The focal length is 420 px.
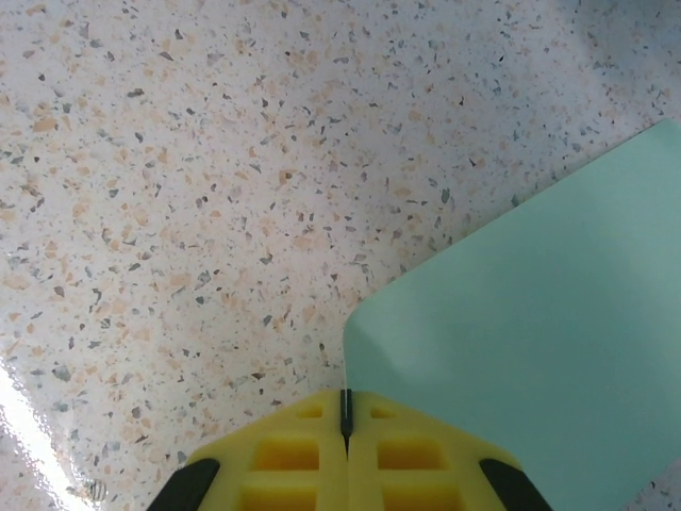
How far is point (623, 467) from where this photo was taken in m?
0.139

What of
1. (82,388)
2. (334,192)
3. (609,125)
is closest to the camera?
(82,388)

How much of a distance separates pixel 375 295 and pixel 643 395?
103mm

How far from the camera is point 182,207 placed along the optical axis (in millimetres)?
116

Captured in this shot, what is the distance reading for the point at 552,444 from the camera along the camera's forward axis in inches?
5.23

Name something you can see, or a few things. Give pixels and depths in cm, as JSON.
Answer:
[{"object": "speckled table", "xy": [160, 160], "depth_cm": 11.6}]

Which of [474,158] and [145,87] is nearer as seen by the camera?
[145,87]

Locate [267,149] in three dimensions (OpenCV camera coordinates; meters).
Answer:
(-0.022, -0.033, 0.123)

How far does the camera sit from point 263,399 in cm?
11.5

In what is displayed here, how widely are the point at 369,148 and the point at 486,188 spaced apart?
0.042 m

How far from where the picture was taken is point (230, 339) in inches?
4.52

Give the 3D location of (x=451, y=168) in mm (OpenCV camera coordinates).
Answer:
(36, -30, 138)

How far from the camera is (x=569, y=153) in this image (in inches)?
5.92

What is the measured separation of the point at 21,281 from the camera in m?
0.104

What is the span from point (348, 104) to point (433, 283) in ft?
0.204

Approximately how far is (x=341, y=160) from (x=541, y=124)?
0.077 metres

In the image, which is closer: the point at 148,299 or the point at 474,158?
the point at 148,299

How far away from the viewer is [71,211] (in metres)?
0.109
